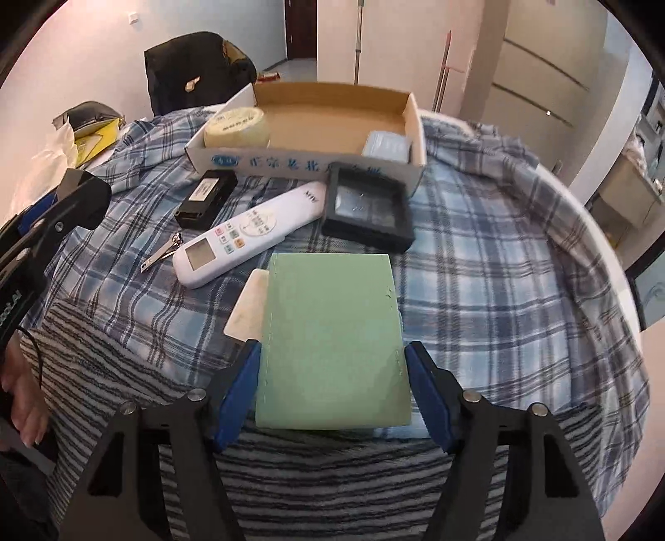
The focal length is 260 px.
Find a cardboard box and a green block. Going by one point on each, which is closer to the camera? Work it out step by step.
Cardboard box: pixel (319, 125), depth ~ 28.6 cm
Green block: pixel (333, 365), depth ~ 10.9 cm
Comparison: 10.9 < 28.6
Answer: green block
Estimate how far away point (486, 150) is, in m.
0.23
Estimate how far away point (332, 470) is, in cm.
10.1
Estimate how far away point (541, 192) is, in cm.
19.4
